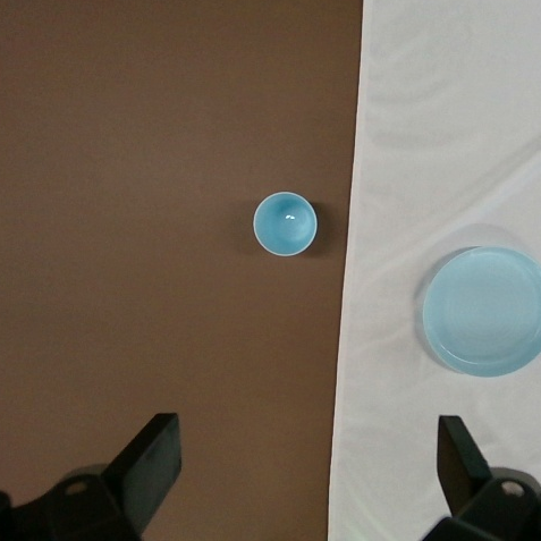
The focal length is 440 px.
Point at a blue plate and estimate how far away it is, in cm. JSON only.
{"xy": [489, 307], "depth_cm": 61.8}
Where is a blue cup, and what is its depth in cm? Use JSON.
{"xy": [285, 220], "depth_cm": 60.8}
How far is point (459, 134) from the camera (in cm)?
59.6
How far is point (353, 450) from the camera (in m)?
0.653
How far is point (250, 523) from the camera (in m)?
0.669
